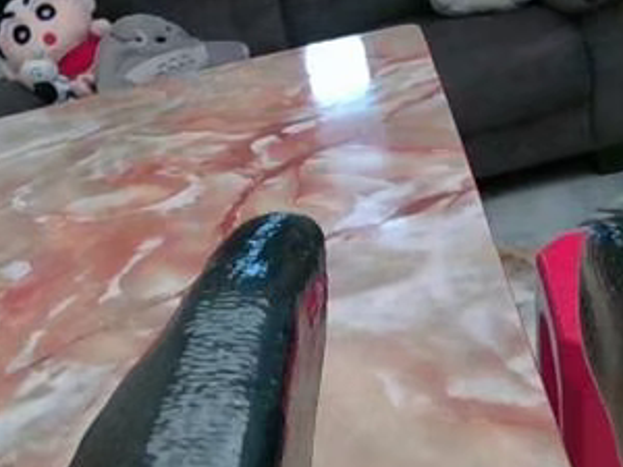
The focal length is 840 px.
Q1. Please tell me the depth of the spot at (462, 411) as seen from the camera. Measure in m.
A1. Approximately 0.299 metres.

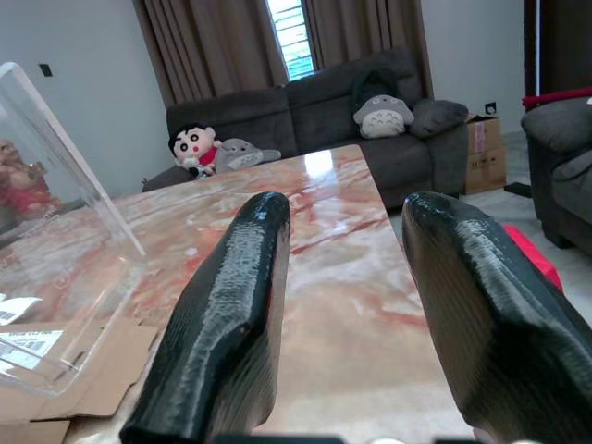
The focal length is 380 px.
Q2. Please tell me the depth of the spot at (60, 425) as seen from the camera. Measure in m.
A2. Approximately 0.282 metres.

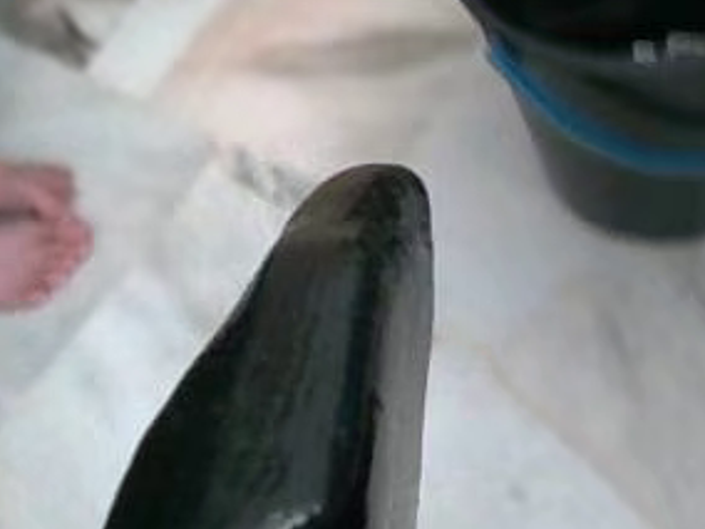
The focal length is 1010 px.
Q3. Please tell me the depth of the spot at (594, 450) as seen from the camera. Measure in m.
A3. Approximately 0.766 metres.

